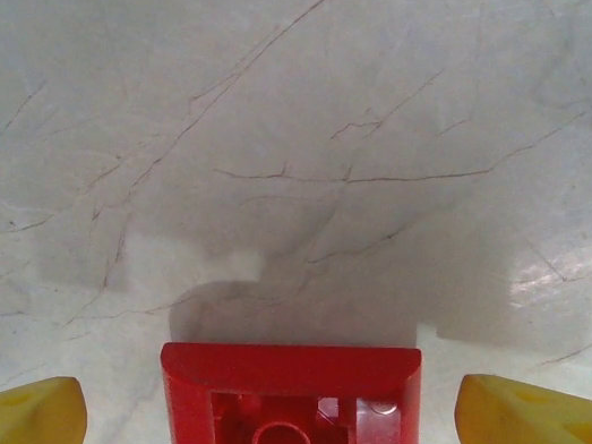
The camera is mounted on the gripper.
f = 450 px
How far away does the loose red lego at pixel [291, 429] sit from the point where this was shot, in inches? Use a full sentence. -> Along the camera's viewing axis, the loose red lego at pixel [291, 429] is 3.9 inches out.
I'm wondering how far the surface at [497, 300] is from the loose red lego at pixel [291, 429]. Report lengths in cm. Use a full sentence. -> The direct distance between the loose red lego at pixel [291, 429] and the surface at [497, 300] works out to 5.6 centimetres.
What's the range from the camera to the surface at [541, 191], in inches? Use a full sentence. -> The camera sees the surface at [541, 191] at a depth of 3.9 inches.
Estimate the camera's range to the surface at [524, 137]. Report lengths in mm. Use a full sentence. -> From the lens, the surface at [524, 137] is about 98 millimetres away.
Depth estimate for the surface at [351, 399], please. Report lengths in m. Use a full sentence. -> The estimated depth of the surface at [351, 399] from the camera is 0.091 metres.
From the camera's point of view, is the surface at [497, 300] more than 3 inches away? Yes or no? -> Yes
